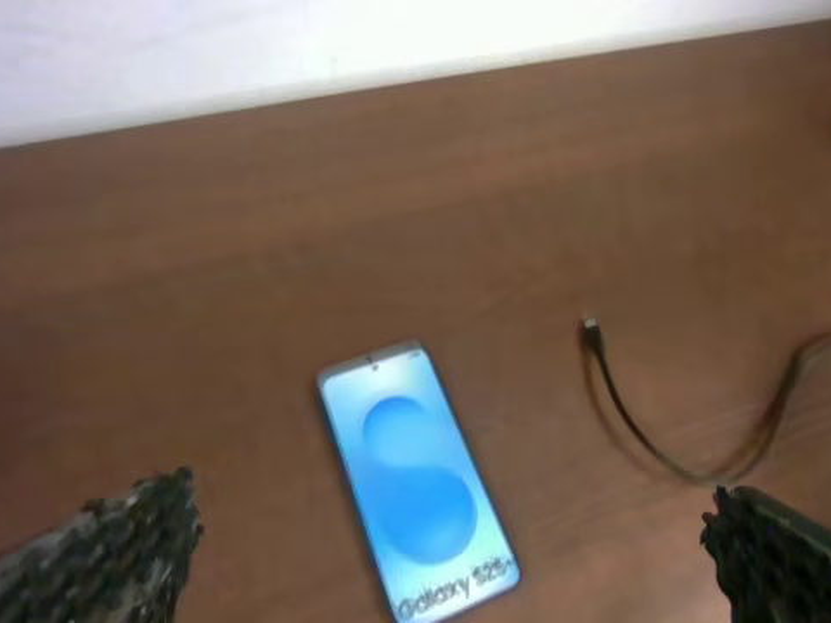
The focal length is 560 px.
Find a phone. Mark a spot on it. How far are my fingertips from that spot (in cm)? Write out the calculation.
Where the fingertips would meet: pixel (457, 511), depth: about 9.5 cm
Phone: pixel (445, 559), depth: about 31.6 cm
Forward = object depth - fingertip depth = 31.6 - 9.5 = 22.1 cm
Right of the fingertips: about -0.9 cm
Down from the fingertips: about 10.6 cm
Total distance = sqrt(forward^2 + right^2 + down^2) = sqrt(22.1^2 + (-0.9)^2 + 10.6^2) = 24.5 cm
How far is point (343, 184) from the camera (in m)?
0.452
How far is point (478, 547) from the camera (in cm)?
32.1
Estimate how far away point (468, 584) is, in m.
0.311
